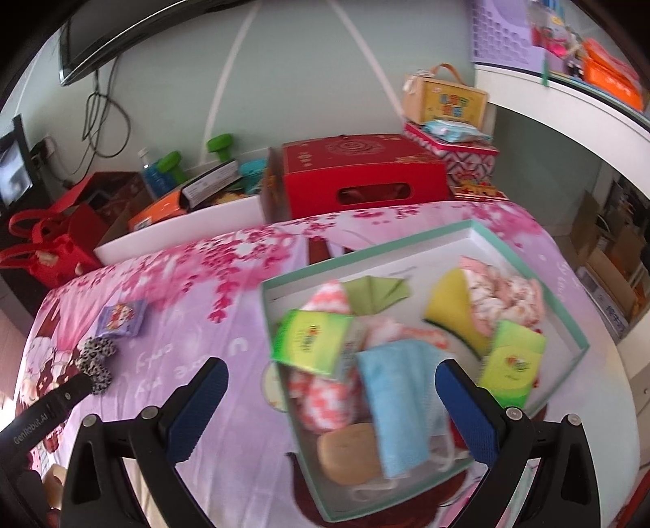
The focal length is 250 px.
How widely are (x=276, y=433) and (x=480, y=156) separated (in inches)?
26.44

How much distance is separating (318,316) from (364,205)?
326mm

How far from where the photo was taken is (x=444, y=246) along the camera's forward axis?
0.303 metres

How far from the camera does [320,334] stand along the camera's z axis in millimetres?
175

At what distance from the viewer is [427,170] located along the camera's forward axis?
1.430ft

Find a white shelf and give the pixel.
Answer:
[569,105]

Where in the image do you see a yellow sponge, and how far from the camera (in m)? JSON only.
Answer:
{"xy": [452, 307], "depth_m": 0.204}

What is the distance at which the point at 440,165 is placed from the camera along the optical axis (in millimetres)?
433

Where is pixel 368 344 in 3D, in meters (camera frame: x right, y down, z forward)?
(0.029, 0.043, 0.180)

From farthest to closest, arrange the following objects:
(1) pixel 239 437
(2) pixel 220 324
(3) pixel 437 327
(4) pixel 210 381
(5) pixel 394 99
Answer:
(5) pixel 394 99, (2) pixel 220 324, (3) pixel 437 327, (1) pixel 239 437, (4) pixel 210 381

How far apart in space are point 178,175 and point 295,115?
1.144 ft

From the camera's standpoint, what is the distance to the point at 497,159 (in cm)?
67.9

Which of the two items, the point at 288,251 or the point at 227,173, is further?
the point at 227,173

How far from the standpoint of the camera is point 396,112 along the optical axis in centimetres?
55.4

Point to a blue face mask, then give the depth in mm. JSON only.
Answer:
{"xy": [396, 403], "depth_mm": 145}

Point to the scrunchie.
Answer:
(97, 361)

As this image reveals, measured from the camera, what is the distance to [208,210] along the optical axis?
37.1cm

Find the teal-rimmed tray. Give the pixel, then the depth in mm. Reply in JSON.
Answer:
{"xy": [475, 232], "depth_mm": 301}

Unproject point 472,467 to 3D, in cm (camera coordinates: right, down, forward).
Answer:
(11.5, 14.4, 13.6)

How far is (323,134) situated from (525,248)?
1.827 ft

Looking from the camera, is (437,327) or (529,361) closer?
(529,361)

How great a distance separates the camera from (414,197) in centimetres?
46.1
